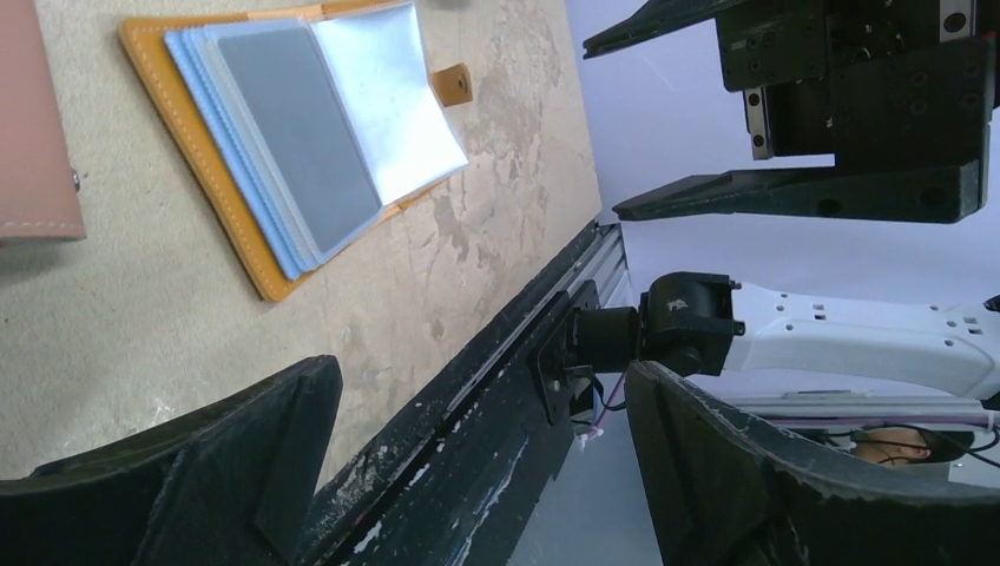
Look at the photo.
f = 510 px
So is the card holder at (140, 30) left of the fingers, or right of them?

left

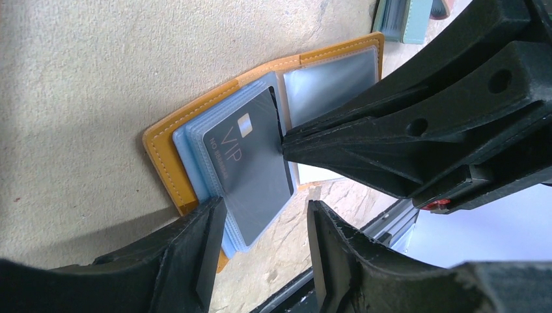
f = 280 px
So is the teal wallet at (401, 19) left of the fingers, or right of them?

right

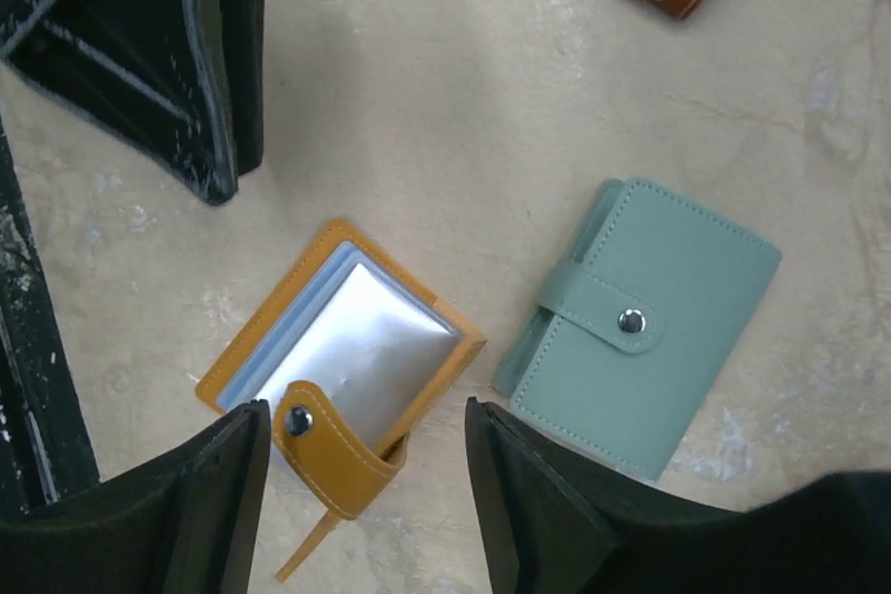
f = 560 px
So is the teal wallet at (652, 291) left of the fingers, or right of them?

right

